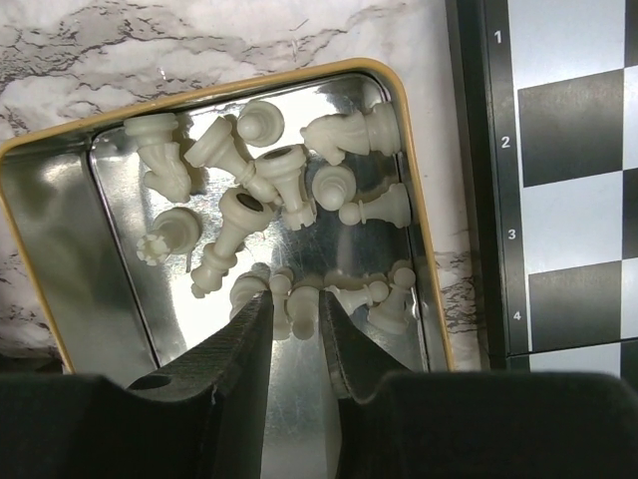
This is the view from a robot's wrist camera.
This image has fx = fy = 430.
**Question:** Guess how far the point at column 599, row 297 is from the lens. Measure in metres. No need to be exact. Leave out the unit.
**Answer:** 0.15

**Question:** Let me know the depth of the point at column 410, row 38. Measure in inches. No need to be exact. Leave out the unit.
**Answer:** 6

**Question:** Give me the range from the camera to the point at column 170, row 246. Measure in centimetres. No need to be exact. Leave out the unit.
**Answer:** 15

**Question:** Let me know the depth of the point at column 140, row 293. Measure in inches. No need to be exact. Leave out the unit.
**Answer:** 7

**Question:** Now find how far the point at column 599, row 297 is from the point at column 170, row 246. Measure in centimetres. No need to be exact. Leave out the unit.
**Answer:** 15

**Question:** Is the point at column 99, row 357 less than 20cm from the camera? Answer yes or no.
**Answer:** yes

